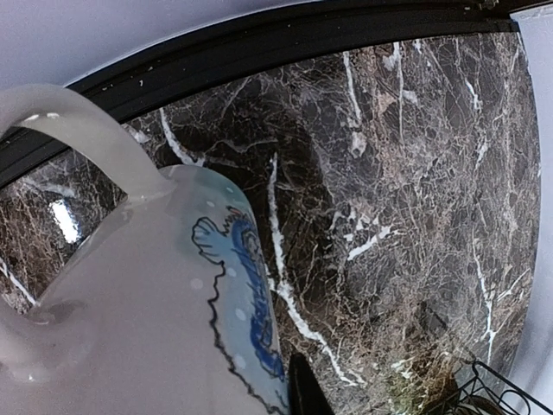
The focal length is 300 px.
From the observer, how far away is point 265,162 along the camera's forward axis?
6.89 inches

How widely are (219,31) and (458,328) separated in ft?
1.143

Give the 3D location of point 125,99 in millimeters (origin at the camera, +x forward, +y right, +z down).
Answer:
(152, -84, -64)

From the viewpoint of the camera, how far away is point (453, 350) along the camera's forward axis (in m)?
0.268

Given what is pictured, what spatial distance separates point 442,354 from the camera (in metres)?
0.264

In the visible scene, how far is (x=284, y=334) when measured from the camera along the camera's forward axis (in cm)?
20.8

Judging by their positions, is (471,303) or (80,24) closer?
(80,24)

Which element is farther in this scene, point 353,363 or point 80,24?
point 353,363

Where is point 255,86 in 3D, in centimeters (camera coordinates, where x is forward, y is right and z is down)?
(16.3, -0.8, -7.1)

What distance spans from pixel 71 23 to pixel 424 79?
245 mm

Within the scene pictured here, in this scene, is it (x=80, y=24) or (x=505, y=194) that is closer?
(x=80, y=24)

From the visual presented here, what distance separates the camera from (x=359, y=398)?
251 mm

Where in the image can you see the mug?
(147,311)

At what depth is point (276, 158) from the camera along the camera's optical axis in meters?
0.176

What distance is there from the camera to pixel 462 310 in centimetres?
25.1

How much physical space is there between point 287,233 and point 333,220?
32 millimetres

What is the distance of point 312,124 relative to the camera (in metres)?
0.175

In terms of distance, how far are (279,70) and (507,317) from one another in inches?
15.83
